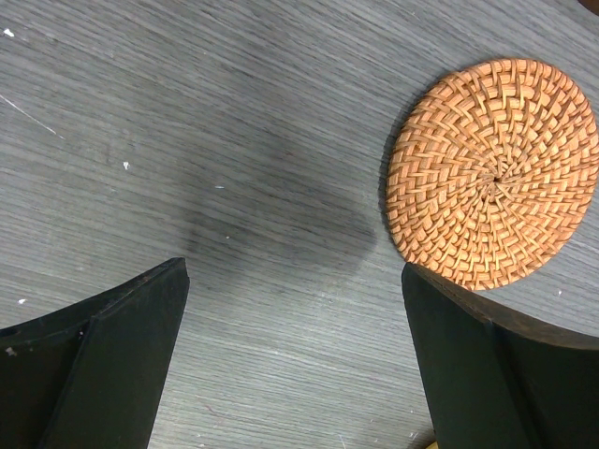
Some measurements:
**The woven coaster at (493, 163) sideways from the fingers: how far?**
Right by 0.09 m.

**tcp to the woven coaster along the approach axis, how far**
Roughly 0.04 m.

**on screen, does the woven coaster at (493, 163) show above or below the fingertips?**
Above.

